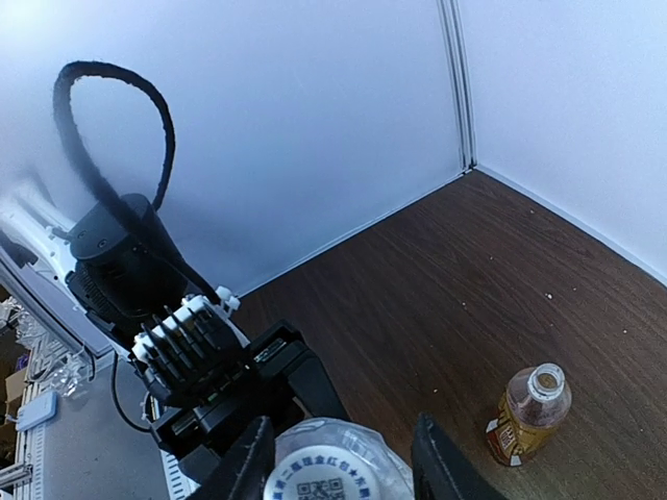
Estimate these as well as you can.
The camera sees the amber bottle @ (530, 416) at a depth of 248 mm.
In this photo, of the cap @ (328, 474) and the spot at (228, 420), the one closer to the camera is the cap @ (328, 474).
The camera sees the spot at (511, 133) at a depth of 654 mm.
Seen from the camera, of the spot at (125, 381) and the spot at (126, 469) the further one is the spot at (125, 381).
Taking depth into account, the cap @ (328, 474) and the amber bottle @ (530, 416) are 231 mm apart.
